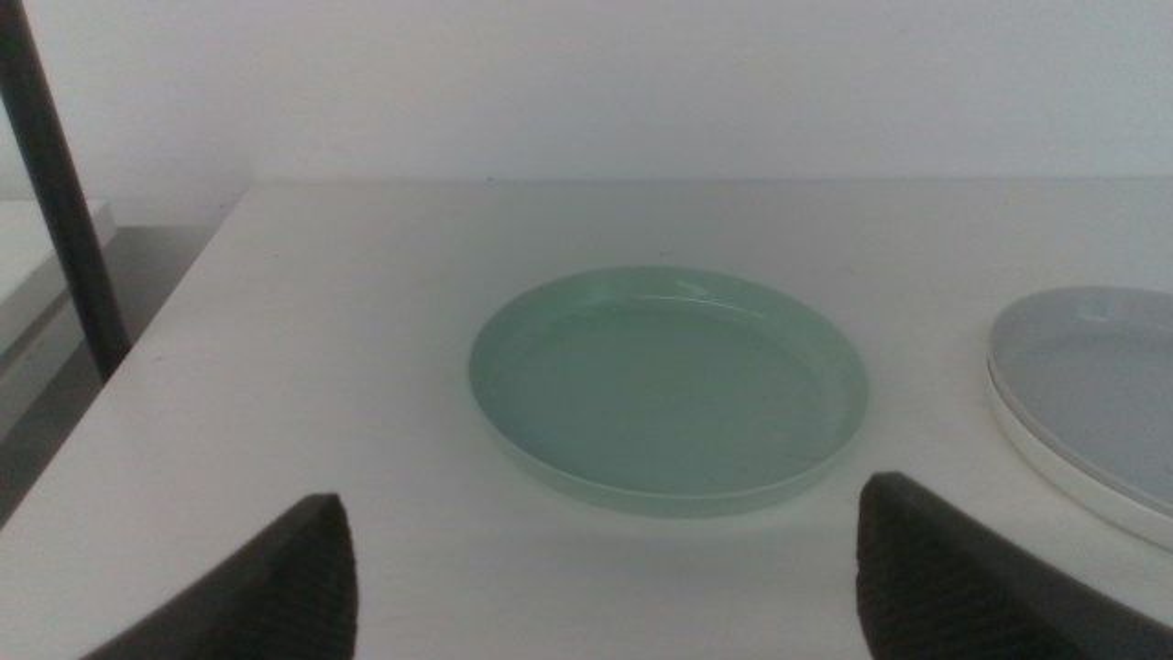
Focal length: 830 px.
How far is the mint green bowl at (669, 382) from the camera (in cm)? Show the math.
Actual size ~ 18.5 cm
Edges: (474, 342), (852, 432)
Apparent size = sqrt((852 - 474)**2 + (432 - 342)**2) = 389 px
Depth = focal length * actual size / apparent size = 830 * 18.5 / 389 = 39.5 cm
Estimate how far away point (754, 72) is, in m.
0.601
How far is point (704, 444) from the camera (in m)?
0.370
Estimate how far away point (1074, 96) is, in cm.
62.1
